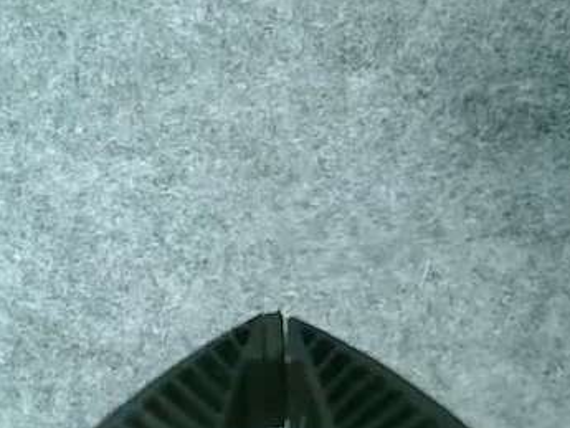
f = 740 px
depth reading for the spot at pixel (354, 185) = 20 cm.
straight-line distance the spot at pixel (76, 218) to the spot at pixel (354, 185) = 8 cm.
estimated depth of the spot at pixel (93, 407) = 23 cm.
the spot at pixel (319, 377) range from camera = 11 cm.
Euclidean distance the spot at pixel (149, 278) to the spot at pixel (202, 207) = 3 cm.
sensor-to-spot at pixel (76, 218) distance = 22 cm.
depth to the spot at pixel (23, 55) = 21 cm.
measured depth of the spot at pixel (202, 207) = 21 cm.
